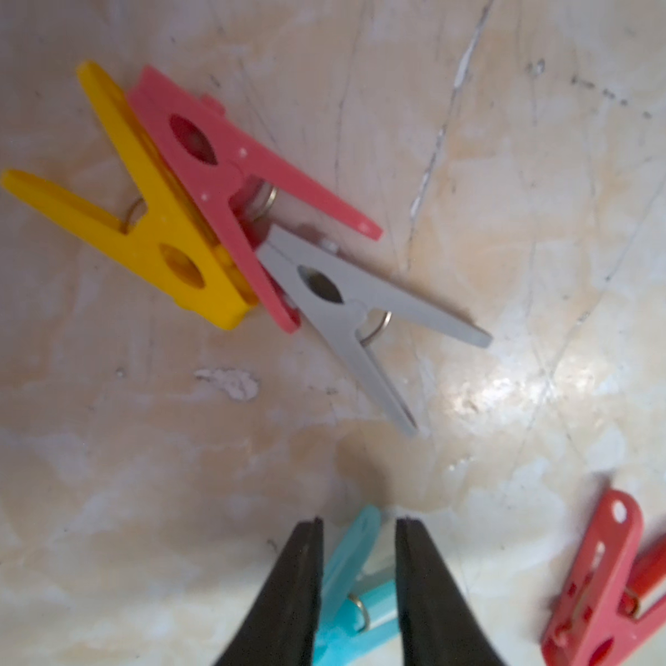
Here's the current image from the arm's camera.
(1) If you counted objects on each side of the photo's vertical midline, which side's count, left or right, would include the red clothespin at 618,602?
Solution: right
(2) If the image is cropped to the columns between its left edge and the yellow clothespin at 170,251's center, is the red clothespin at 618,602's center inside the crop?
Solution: no
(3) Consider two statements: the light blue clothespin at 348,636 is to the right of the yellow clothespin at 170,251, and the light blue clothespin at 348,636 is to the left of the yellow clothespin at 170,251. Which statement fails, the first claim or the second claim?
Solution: the second claim
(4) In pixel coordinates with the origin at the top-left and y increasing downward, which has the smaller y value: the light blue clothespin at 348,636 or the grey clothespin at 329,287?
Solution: the grey clothespin
